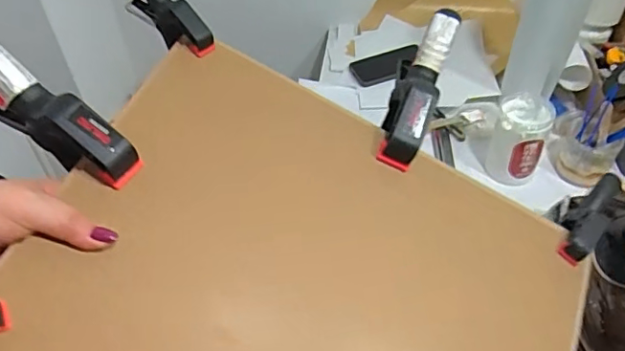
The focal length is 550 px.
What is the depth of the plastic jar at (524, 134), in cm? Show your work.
Edges: (532, 95), (505, 185)
True span: about 15.6 cm
Span in pixels = sqrt((532 - 505)^2 + (185 - 95)^2) = 94 px
Distance = focal length * true span / span in pixels = 550 * 15.6 / 94 = 91.3 cm
